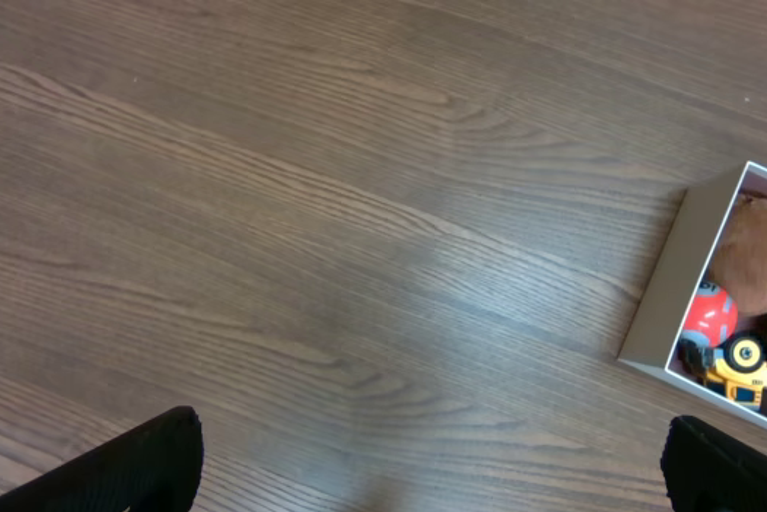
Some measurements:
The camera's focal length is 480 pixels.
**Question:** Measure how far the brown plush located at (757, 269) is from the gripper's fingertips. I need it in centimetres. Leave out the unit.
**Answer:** 40.4

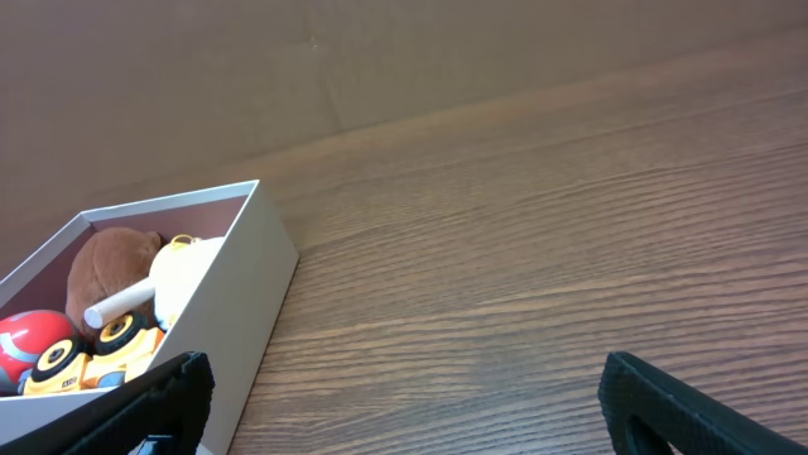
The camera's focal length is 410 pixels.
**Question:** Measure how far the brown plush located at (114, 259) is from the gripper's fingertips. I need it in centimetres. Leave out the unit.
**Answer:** 32.4

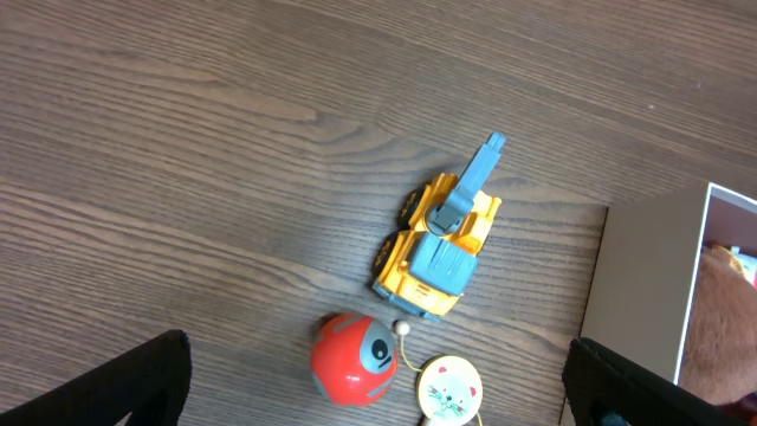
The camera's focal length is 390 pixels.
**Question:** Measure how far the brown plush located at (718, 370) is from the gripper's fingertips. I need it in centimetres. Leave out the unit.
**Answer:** 28.0

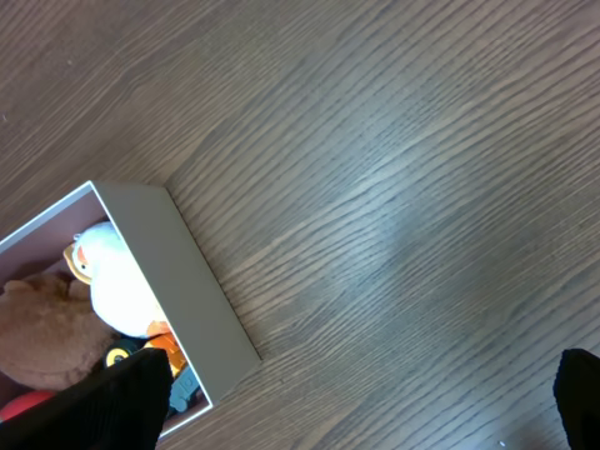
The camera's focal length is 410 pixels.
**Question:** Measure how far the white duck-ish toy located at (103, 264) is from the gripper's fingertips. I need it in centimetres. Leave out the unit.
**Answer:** 30.7

